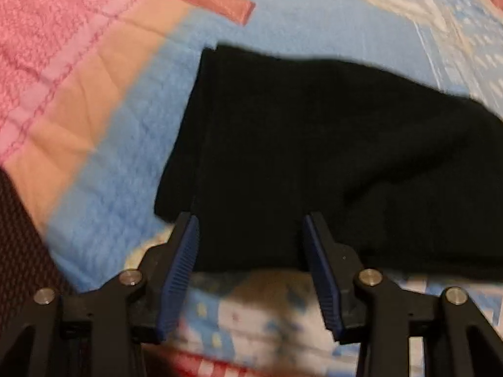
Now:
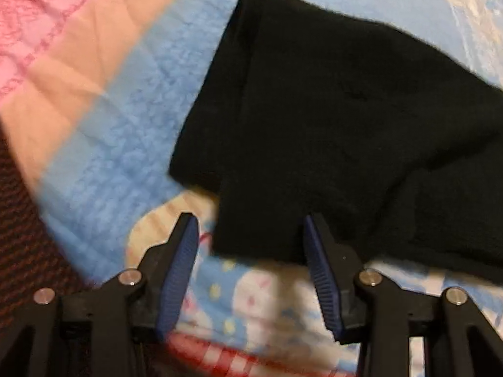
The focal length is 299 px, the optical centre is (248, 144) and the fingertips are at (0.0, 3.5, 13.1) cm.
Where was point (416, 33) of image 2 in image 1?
[377, 60]
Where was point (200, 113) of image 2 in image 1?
[176, 161]
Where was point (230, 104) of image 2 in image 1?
[201, 150]
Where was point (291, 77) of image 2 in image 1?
[252, 121]
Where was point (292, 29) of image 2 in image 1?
[251, 79]
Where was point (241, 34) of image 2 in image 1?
[204, 91]
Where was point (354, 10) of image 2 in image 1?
[314, 50]
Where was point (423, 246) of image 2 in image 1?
[400, 253]
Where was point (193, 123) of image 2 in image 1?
[172, 169]
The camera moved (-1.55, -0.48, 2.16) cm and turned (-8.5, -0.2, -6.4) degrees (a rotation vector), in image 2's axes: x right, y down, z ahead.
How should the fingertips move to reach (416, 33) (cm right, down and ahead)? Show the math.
Match in image 1: (377, 60)
Lens distortion: too large to triangulate
Depth by eye ≈ 22.8 cm
Right of the camera ≈ 15.3 cm
Down from the camera ≈ -10.2 cm
Offset = (right, down, depth) - fingertips = (15.3, -10.2, 22.8) - (0.0, 3.5, 13.1) = (15.3, -13.7, 9.7) cm
Between the fingers? no
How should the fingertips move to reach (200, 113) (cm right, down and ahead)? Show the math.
Match in image 1: (176, 161)
Lens distortion: small
Corrected for the turn = (176, 161) rotated by (8.5, 0.2, 6.4) degrees = (178, 109)
Shift in x = 178 - 200 = -22 px
Pixels from centre = 178 - 248 = -70 px
Depth = (focal length * move right - pixels from centre * move ahead) / shift = (299 * (-1.55) - (-70) * 2.16) / (-22) = (-463.45 - (-151.2)) / (-22) = -312.25 / (-22) = 14.2 cm
Right of the camera = (x - centre x) * depth / focal length = (200 - 248) * 14.2 / 299 = -2.3 cm
Down from the camera = (y - centre y) * depth / focal length = (113 - 144) * 14.2 / 299 = -1.5 cm
Offset = (right, down, depth) - fingertips = (-2.3, -1.5, 14.2) - (0.0, 3.5, 13.1) = (-2.3, -5.0, 1.1) cm
Between the fingers? no
